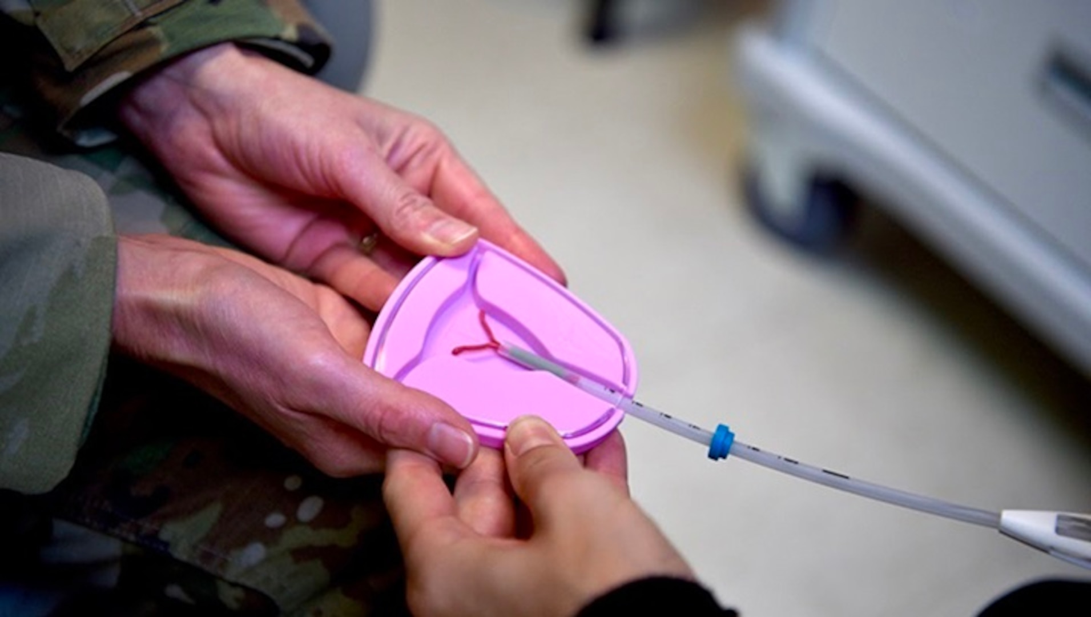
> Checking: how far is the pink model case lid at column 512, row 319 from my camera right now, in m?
~0.650 m
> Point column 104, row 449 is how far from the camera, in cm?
~62.5 cm
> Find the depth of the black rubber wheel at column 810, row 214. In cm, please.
~108.4 cm
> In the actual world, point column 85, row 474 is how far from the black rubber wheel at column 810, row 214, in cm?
~58.2 cm
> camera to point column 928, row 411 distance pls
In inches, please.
~39.9 in
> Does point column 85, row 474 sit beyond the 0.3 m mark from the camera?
yes
